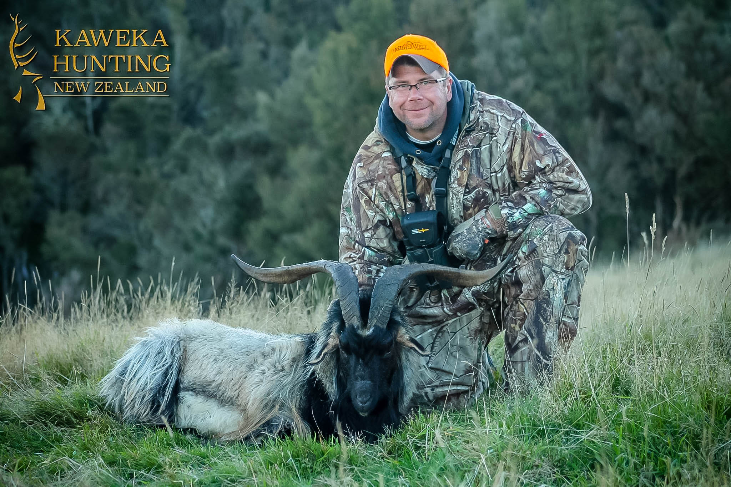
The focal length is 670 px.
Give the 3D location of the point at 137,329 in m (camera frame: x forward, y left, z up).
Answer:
(6.87, 2.34, -0.88)

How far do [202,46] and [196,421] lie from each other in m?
31.1

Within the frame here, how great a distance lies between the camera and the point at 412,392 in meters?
4.90

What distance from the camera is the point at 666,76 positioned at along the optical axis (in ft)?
79.8

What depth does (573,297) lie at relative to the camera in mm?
4961

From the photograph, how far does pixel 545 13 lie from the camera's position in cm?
2633

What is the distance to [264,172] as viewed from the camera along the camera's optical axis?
28.7 metres

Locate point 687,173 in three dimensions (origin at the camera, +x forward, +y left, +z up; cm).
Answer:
(2388, -1151, 249)

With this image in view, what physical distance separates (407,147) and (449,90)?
22.9 inches

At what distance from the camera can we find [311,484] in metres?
3.70

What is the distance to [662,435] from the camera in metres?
3.59

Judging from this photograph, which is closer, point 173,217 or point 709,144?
point 709,144

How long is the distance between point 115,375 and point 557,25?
80.2 feet

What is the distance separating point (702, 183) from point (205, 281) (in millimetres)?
18213

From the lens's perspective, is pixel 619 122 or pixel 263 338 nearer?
pixel 263 338

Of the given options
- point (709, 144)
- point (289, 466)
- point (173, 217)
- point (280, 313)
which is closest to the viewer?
point (289, 466)

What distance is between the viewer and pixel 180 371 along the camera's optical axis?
5367 mm

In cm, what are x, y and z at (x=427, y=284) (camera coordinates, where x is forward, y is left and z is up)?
(539, -50, -33)

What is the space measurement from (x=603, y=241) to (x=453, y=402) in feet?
65.6

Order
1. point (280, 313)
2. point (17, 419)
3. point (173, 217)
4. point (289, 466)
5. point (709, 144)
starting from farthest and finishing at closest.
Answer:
point (173, 217) > point (709, 144) > point (280, 313) > point (17, 419) > point (289, 466)

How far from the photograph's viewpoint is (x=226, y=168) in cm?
2942

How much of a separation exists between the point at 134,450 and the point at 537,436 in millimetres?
2618

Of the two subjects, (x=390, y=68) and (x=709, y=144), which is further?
(x=709, y=144)
